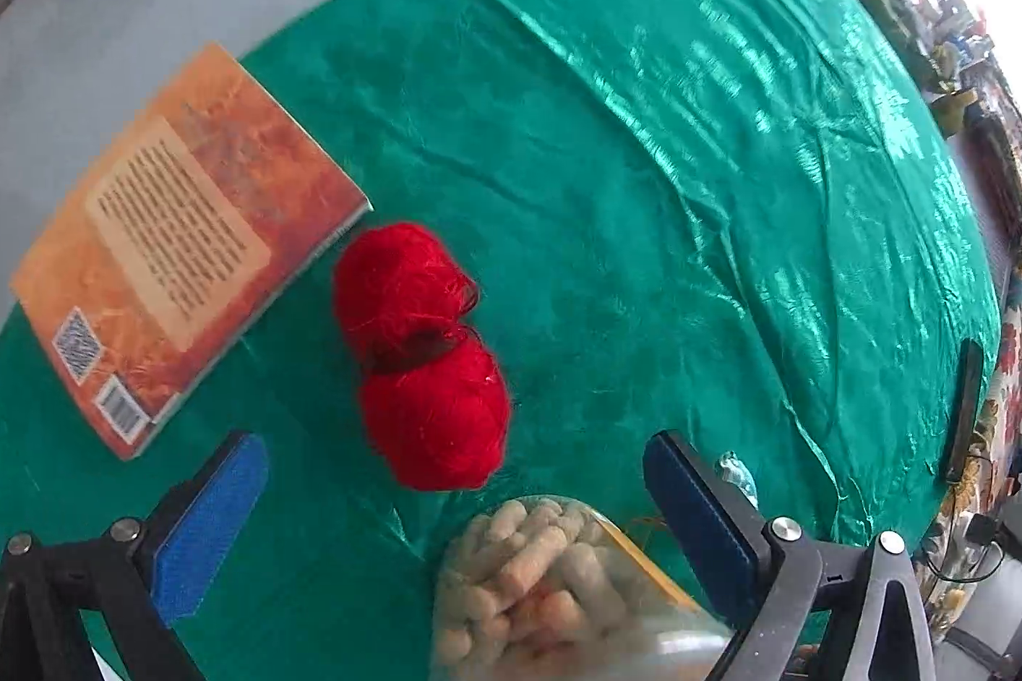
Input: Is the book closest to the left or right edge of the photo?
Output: Left.
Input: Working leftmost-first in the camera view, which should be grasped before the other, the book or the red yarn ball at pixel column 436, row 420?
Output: The book.
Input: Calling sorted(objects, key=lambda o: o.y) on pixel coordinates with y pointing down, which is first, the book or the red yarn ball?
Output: The book.
